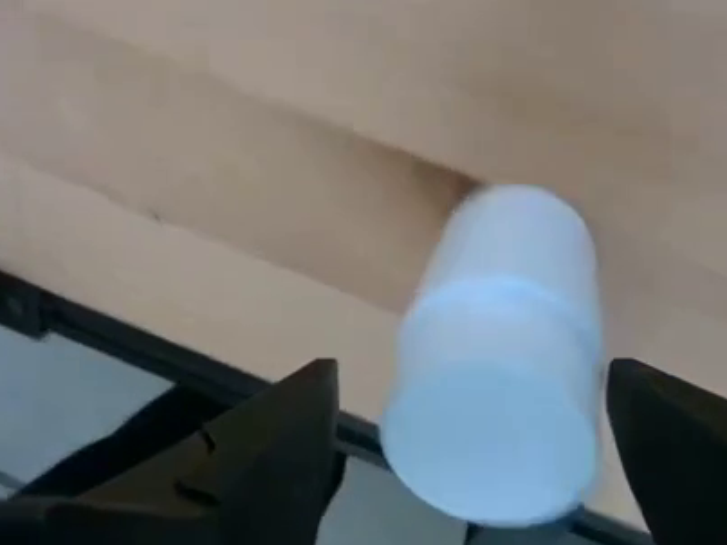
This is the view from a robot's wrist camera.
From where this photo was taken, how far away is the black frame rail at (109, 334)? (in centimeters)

Approx. 20.7cm

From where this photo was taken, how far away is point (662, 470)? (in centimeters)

Approx. 8.1cm

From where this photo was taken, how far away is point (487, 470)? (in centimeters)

Approx. 9.1cm

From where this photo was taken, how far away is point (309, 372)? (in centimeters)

Approx. 9.6cm

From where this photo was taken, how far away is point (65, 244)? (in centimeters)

Approx. 19.3cm

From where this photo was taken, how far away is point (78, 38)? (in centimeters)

Approx. 15.7cm

